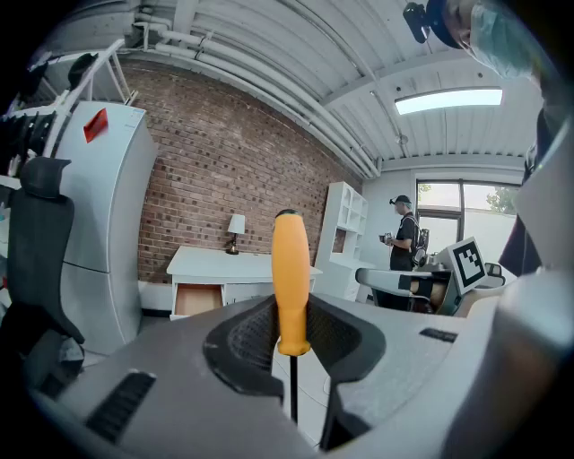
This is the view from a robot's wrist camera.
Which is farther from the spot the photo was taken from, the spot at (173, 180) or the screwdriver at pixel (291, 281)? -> The spot at (173, 180), I'd say.
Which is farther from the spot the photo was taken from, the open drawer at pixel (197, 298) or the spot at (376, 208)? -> The spot at (376, 208), I'd say.
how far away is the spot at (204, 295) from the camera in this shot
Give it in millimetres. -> Around 797 mm.
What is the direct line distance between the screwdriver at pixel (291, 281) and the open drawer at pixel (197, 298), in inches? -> Looks like 39.3 in.
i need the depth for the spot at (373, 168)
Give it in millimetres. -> The depth is 2290 mm.
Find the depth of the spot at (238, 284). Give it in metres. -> Its depth is about 1.323 m.
